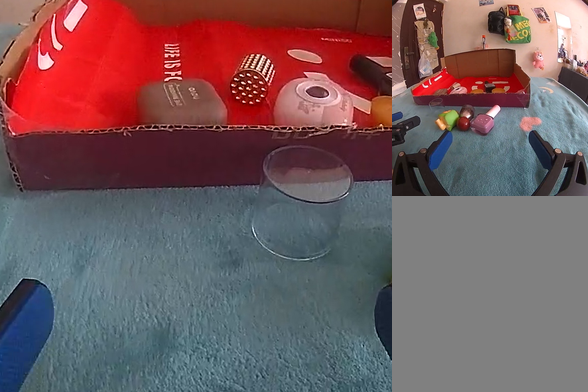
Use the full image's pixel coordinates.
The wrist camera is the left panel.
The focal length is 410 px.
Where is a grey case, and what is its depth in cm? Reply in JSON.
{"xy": [180, 103], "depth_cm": 22.4}
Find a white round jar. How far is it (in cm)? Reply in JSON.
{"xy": [314, 101], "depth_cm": 22.0}
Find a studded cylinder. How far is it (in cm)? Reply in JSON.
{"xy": [252, 80], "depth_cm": 25.1}
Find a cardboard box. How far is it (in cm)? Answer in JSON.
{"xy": [181, 160], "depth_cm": 18.2}
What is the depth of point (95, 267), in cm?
15.7
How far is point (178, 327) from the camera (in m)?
0.137
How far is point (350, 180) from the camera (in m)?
0.161
